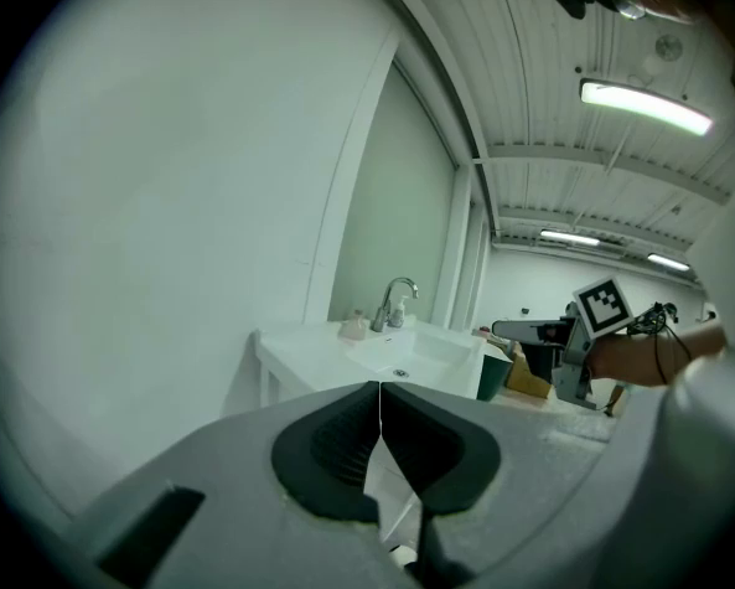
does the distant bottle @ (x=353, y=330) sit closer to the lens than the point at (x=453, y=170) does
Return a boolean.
True

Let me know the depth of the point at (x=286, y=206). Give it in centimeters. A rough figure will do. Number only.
47

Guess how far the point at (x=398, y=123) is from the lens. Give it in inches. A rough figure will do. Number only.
37

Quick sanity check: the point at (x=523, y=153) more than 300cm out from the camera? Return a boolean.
False

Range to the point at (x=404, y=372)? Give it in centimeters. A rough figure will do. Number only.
78

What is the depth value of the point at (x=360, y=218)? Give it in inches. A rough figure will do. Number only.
35

